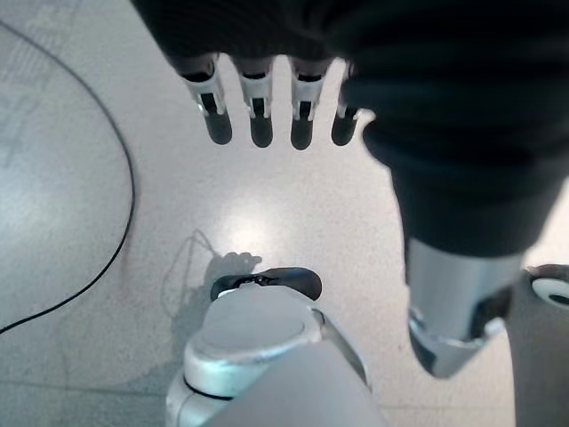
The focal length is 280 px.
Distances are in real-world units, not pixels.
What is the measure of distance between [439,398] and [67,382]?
63.6cm

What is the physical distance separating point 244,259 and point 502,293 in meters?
0.454

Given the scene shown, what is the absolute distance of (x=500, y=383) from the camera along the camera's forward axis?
558 mm

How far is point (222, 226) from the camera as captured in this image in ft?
1.687

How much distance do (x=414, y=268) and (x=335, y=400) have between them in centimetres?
9.5

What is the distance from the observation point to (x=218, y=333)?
7.94 inches

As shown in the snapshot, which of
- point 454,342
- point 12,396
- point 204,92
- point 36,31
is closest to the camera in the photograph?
point 454,342

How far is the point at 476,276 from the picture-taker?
2.96 inches

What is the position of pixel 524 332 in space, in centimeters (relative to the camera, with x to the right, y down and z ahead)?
(51.2, 22.4, 60.1)

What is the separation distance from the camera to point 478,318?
3.35 inches

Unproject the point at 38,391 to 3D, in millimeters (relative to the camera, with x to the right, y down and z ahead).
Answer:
(-378, 243, 407)

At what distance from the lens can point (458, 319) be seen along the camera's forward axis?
8.7 cm

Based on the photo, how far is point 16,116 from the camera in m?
0.487

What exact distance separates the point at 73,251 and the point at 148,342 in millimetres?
198

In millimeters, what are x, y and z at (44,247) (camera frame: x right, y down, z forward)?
(-403, 29, 452)

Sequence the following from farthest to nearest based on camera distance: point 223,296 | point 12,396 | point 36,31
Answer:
point 36,31, point 12,396, point 223,296

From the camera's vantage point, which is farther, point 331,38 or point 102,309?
point 102,309

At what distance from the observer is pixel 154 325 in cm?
45.5

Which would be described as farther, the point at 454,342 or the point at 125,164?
the point at 125,164

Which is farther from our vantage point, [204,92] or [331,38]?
[204,92]

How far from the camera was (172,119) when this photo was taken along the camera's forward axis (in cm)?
54.2

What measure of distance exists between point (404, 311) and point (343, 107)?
49.1cm

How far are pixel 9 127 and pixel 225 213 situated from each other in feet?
1.333
